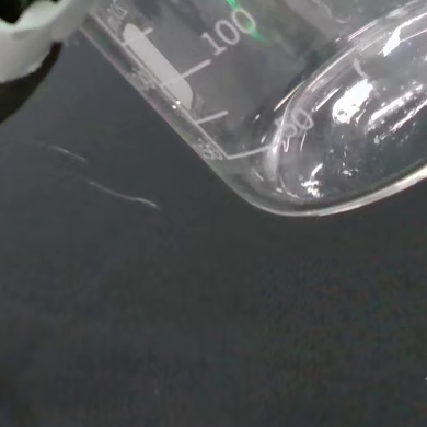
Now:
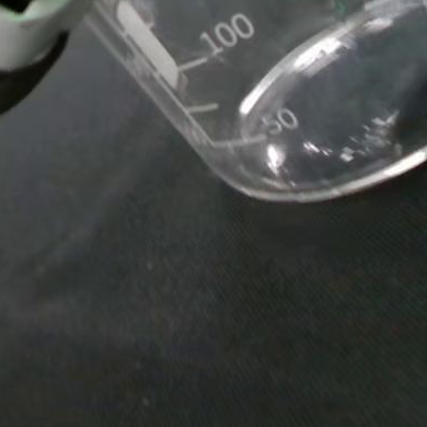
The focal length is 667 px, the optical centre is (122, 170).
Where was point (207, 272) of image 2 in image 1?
[174, 315]
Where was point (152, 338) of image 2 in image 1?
[152, 342]
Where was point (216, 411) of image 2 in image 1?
[188, 370]
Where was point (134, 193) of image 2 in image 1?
[123, 271]
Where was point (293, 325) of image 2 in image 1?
[217, 339]
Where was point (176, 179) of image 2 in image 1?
[148, 267]
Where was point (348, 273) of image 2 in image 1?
[238, 320]
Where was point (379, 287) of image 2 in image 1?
[250, 326]
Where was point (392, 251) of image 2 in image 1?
[255, 313]
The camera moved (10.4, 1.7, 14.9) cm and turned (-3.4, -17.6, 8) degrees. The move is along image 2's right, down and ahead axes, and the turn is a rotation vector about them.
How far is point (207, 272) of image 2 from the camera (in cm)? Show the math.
Same point in image 1: (174, 315)
Lens distortion: small
Without the rotation = (174, 315) rotated by (3.4, 17.6, -8) degrees = (409, 259)
Shift in x = 409 - 207 = 202 px
Pixels from centre = 409 - 122 = 287 px
Depth = (focal length · move right - pixels from centre · move ahead) / shift = (667 · 10.4 - 287 · 14.9) / 202 = (6936.8 - 4276.3) / 202 = 2660.5 / 202 = 13.2 cm
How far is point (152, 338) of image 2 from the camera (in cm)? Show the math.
Same point in image 1: (152, 342)
Lens distortion: small
Without the rotation = (152, 342) rotated by (3.4, 17.6, -8) degrees = (388, 290)
Shift in x = 388 - 152 = 236 px
Pixels from centre = 388 - 122 = 266 px
Depth = (focal length · move right - pixels from centre · move ahead) / shift = (667 · 10.4 - 266 · 14.9) / 236 = (6936.8 - 3963.4) / 236 = 2973.4 / 236 = 12.6 cm
